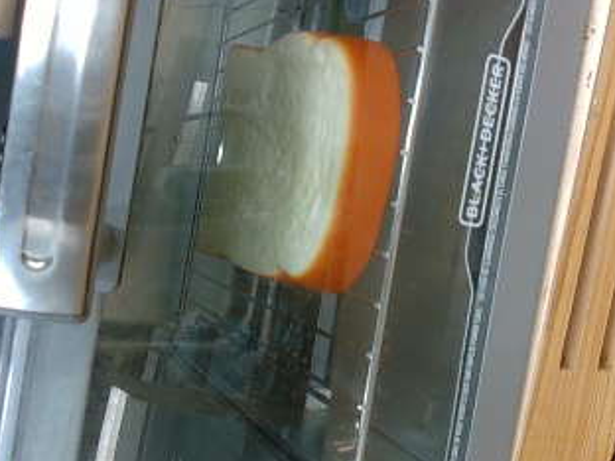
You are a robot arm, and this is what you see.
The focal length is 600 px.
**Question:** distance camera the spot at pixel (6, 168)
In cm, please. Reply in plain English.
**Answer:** The spot at pixel (6, 168) is at a depth of 12.5 centimeters.

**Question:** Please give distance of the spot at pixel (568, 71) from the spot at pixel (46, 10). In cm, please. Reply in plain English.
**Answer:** A string stretched from the spot at pixel (568, 71) to the spot at pixel (46, 10) would measure 18.5 centimeters.

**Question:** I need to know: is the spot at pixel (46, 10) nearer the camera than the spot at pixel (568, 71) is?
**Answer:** yes

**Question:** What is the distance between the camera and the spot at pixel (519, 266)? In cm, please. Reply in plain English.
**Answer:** In camera coordinates, the spot at pixel (519, 266) has a depth of 23.2 centimeters.

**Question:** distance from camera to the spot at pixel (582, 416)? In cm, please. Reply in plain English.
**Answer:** Along the camera's viewing axis, the spot at pixel (582, 416) is 25.8 centimeters out.

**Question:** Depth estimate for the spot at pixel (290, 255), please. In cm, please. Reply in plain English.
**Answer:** The spot at pixel (290, 255) sits 22.7 centimeters from the camera.

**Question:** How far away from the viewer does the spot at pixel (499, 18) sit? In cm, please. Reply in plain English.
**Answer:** In camera coordinates, the spot at pixel (499, 18) has a depth of 22.8 centimeters.

